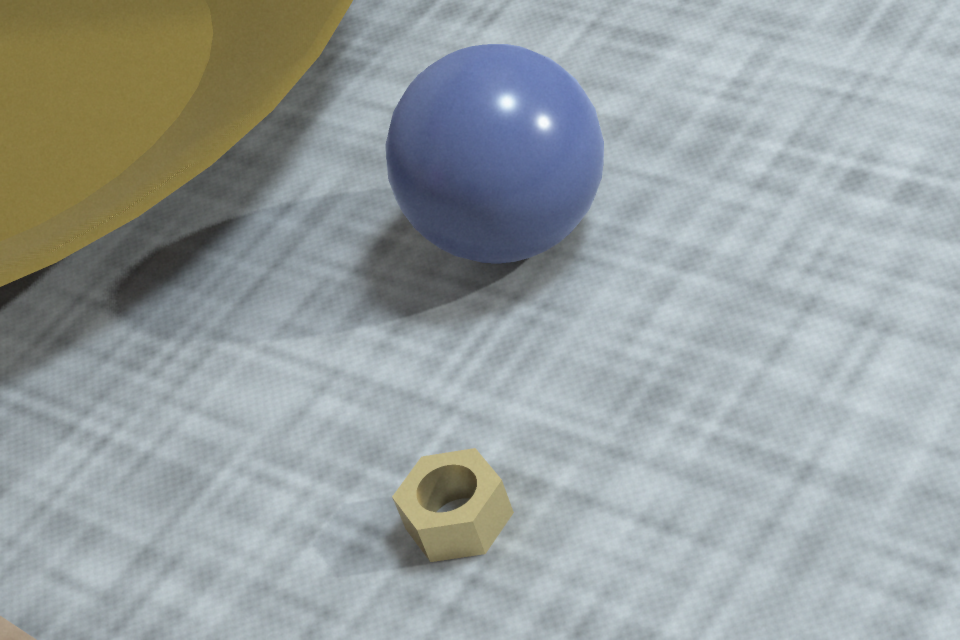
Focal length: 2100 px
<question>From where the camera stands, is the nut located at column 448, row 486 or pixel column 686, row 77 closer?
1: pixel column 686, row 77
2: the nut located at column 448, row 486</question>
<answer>2</answer>
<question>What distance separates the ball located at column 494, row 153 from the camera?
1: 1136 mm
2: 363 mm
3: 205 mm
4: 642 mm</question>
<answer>2</answer>
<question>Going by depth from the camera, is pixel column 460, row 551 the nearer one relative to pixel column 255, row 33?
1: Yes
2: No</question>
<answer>1</answer>
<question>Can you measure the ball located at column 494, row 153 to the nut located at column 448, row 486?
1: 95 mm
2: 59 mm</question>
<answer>2</answer>
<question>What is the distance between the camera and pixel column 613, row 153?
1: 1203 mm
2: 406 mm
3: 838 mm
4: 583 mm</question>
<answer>2</answer>
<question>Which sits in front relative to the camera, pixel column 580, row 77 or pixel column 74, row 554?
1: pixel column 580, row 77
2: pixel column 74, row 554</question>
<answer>2</answer>
